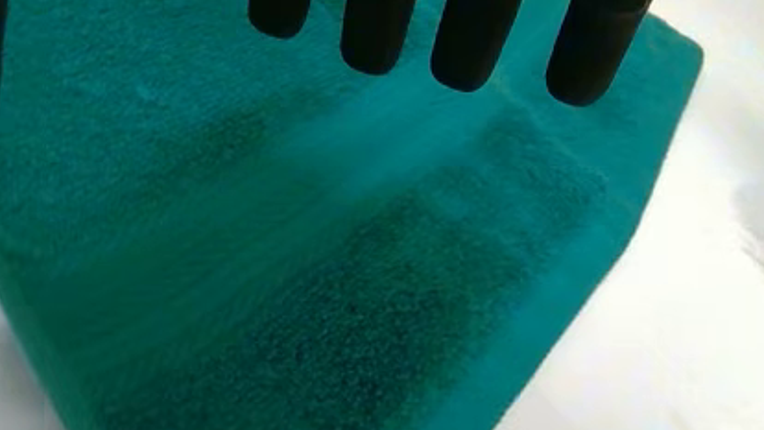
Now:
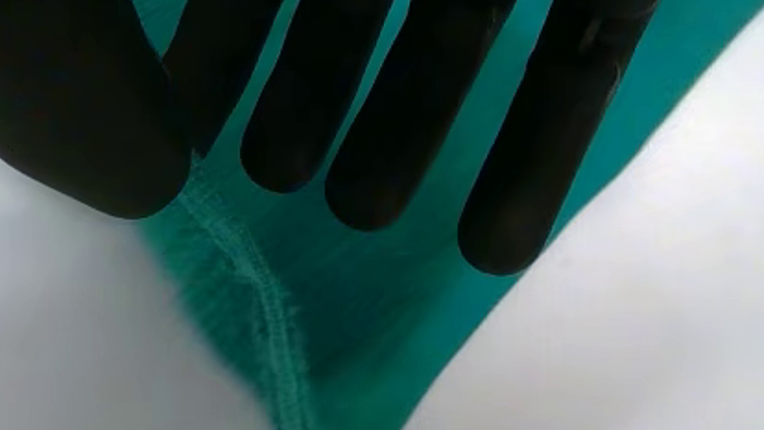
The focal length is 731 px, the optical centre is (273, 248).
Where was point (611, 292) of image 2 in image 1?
out of view
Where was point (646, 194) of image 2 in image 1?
[580, 401]
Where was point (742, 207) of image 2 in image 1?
[673, 393]
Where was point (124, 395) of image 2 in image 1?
out of view
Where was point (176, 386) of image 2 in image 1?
out of view
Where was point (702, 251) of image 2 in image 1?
out of view
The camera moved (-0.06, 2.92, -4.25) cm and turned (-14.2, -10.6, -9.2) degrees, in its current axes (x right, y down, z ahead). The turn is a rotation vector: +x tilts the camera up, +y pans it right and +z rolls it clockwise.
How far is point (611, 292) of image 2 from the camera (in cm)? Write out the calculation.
Match in image 1: out of view, so can't triangulate
Depth by eye ≈ 23.5 cm
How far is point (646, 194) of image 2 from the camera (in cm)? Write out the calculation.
Match in image 1: (580, 401)
Lens distortion: small
Without the rotation = (580, 401) rotated by (14.2, 10.6, 9.2) degrees = (725, 285)
Parallax in y = 285 - 194 = 91 px
Pixels from centre = 285 - 248 = 37 px
Depth = (focal length × move down - pixels from centre × move ahead) / parallax = (731 × 2.92 - 37 × (-4.25)) / 91 = (2134.52 - (-157.25)) / 91 = 2291.77 / 91 = 25.2 cm
